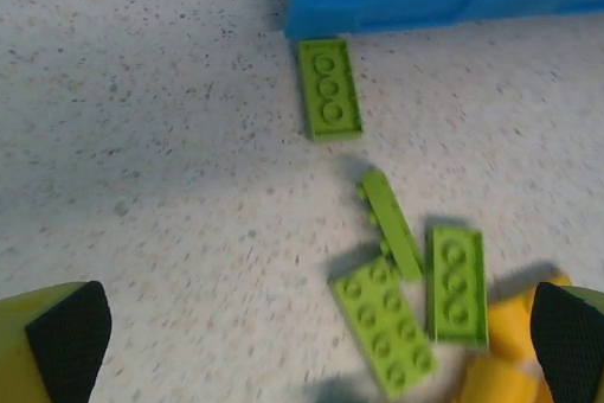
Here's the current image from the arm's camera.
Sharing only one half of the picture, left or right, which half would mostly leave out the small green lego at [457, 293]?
Left.

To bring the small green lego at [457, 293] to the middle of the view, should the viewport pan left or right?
Right.

